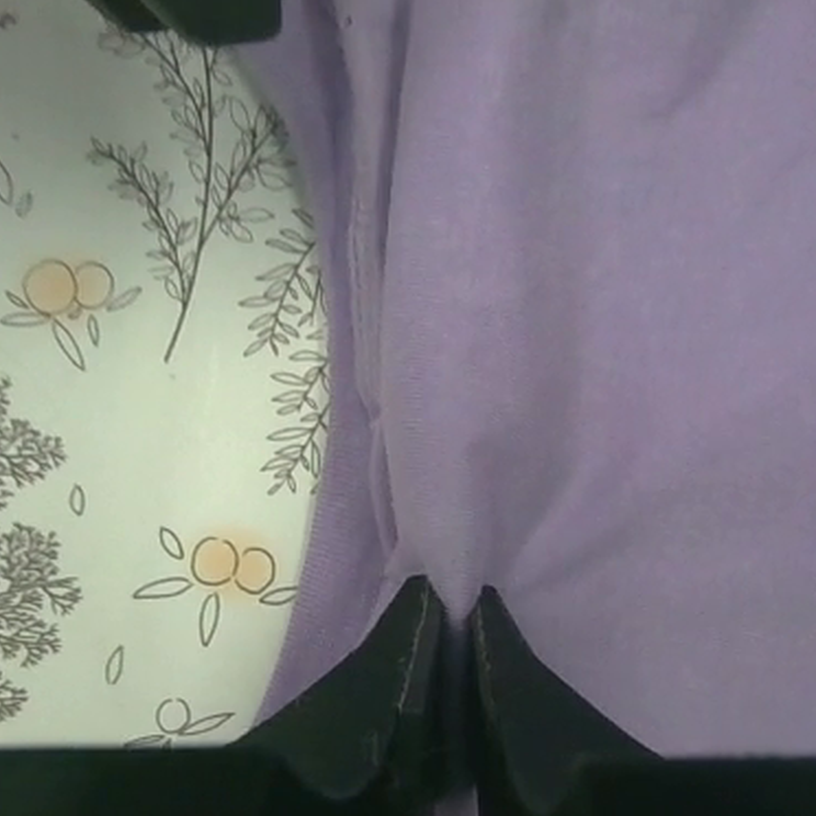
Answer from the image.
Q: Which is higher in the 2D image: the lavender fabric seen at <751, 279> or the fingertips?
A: the lavender fabric seen at <751, 279>
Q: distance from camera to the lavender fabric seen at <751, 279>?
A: 17.7cm
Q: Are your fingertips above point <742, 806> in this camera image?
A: yes
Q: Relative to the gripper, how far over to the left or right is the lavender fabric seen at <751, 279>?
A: right by 6.1cm
